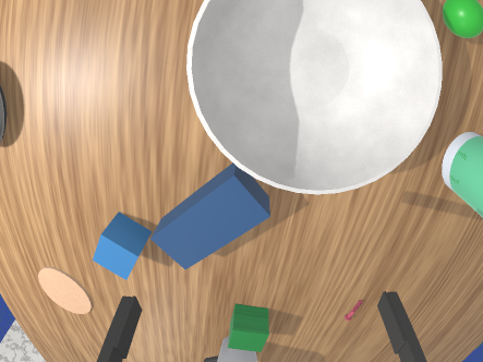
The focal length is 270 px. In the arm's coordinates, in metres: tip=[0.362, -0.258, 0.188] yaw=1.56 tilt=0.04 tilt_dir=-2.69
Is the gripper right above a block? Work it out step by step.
Block: at (213, 217)
Spot straight below the gripper: (260, 161)
Offset right in the picture: about -0.039 m
Offset up in the picture: about -0.034 m
Picture right, in the arm's axes = (cos(yaw), sin(yaw)) = (cos(1.56), sin(1.56)) = (0.011, 1.000)
Picture up, in the arm's axes = (-sin(yaw), cos(yaw)) = (-1.000, 0.011)
Move = offset right * picture right + offset up * picture up = -0.039 * (0.011, 1.000) + (-0.034) * (-1.000, 0.011) = (0.034, -0.039) m
New position = tip + move = (0.362, -0.258) + (0.034, -0.039) = (0.396, -0.297) m
Distance to move = sqrt(0.034^2 + (-0.039)^2) = 0.052 m
Lined up (within 0.02 m)? 0.052 >= 0.02, so no
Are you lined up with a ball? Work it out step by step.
Ball: at (465, 17)
Spot straight below the gripper: (260, 161)
Offset right in the picture: about 0.163 m
Offset up in the picture: about 0.139 m
Picture right, in the arm's axes = (cos(yaw), sin(yaw)) = (cos(1.56), sin(1.56)) = (0.011, 1.000)
Picture up, in the arm's axes = (-sin(yaw), cos(yaw)) = (-1.000, 0.011)
Move = offset right * picture right + offset up * picture up = 0.163 * (0.011, 1.000) + 0.139 * (-1.000, 0.011) = (-0.137, 0.165) m
New position = tip + move = (0.362, -0.258) + (-0.137, 0.165) = (0.225, -0.093) m
Distance to move = sqrt((-0.137)^2 + 0.165^2) = 0.214 m
Lined up (within 0.02 m)? 0.214 >= 0.02, so no
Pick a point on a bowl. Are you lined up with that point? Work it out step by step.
Bowl: at (314, 87)
Spot straight below the gripper: (260, 161)
Offset right in the picture: about 0.044 m
Offset up in the picture: about 0.064 m
Picture right, in the arm's axes = (cos(yaw), sin(yaw)) = (cos(1.56), sin(1.56)) = (0.011, 1.000)
Picture up, in the arm's axes = (-sin(yaw), cos(yaw)) = (-1.000, 0.011)
Move = offset right * picture right + offset up * picture up = 0.044 * (0.011, 1.000) + 0.064 * (-1.000, 0.011) = (-0.064, 0.045) m
New position = tip + move = (0.362, -0.258) + (-0.064, 0.045) = (0.298, -0.213) m
Distance to move = sqrt((-0.064)^2 + 0.045^2) = 0.078 m
Lined up (within 0.02 m)? 0.078 >= 0.02, so no
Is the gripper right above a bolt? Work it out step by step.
Bolt: at (352, 311)
Spot straight below the gripper: (260, 161)
Offset right in the picture: about 0.118 m
Offset up in the picture: about -0.202 m
Picture right, in the arm's axes = (cos(yaw), sin(yaw)) = (cos(1.56), sin(1.56)) = (0.011, 1.000)
Picture up, in the arm's axes = (-sin(yaw), cos(yaw)) = (-1.000, 0.011)
Move = offset right * picture right + offset up * picture up = 0.118 * (0.011, 1.000) + (-0.202) * (-1.000, 0.011) = (0.203, 0.116) m
New position = tip + move = (0.362, -0.258) + (0.203, 0.116) = (0.565, -0.142) m
Distance to move = sqrt(0.203^2 + 0.116^2) = 0.234 m
Lined up (within 0.02 m)? 0.234 >= 0.02, so no
